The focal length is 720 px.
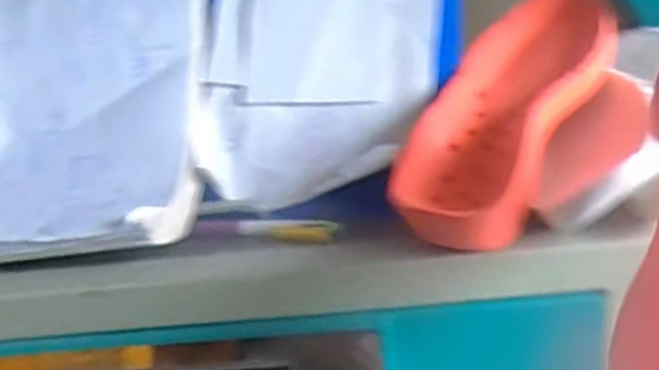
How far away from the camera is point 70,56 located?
717 millimetres

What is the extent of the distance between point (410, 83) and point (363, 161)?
0.097 metres

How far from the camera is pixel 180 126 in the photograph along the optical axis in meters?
0.672

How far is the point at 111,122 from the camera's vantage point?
26.84 inches

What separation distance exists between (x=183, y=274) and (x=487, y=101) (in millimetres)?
308

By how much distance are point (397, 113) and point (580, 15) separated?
0.187 metres

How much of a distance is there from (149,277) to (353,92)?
0.248 m

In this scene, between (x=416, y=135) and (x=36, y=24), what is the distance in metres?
0.410

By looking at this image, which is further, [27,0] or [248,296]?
[27,0]

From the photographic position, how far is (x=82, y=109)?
0.697 meters

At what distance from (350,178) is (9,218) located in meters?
0.293

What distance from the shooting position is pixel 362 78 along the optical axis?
0.664 metres

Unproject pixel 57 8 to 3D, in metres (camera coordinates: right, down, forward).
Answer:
(-0.273, -0.178, 0.740)

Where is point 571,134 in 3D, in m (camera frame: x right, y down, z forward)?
(0.204, -0.042, 0.603)

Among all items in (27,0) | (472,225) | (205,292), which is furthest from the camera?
(27,0)

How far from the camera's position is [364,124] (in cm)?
65.4

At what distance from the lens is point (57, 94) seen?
0.708 metres

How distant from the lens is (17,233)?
616mm

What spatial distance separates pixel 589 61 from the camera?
22.94 inches

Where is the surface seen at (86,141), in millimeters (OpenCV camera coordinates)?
(-225, -40, 682)

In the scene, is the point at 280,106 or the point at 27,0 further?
the point at 27,0

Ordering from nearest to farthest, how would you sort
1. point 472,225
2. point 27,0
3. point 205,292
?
point 472,225, point 205,292, point 27,0

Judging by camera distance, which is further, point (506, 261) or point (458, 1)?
point (458, 1)
